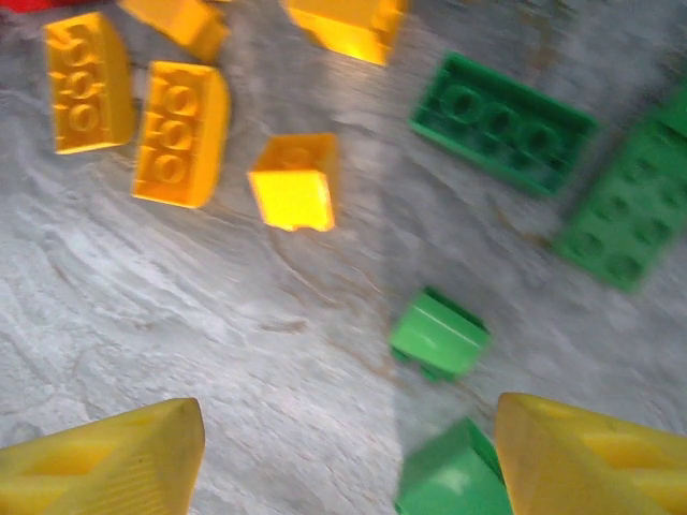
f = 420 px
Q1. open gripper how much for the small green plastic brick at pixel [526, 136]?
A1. Around 3.3 cm across.

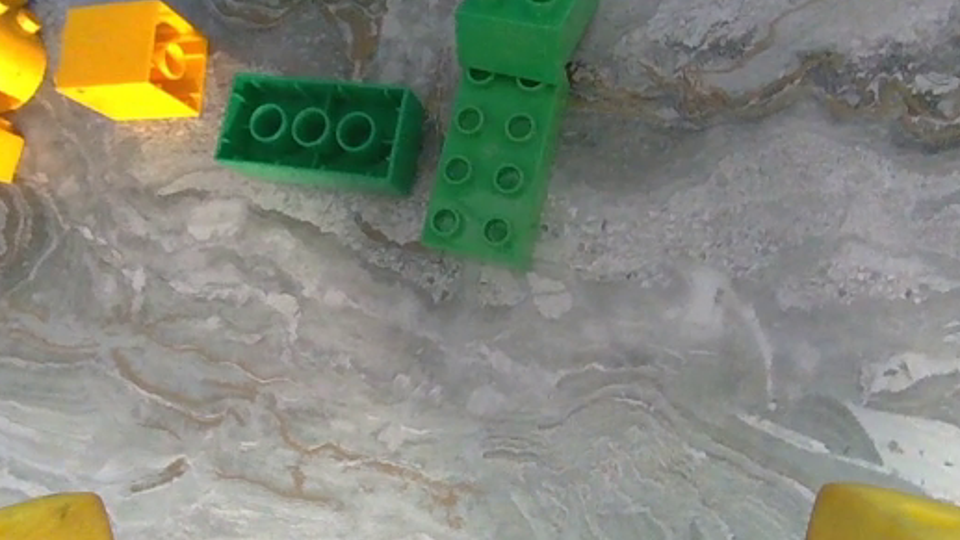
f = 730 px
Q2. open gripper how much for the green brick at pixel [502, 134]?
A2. Around 3.4 cm across.

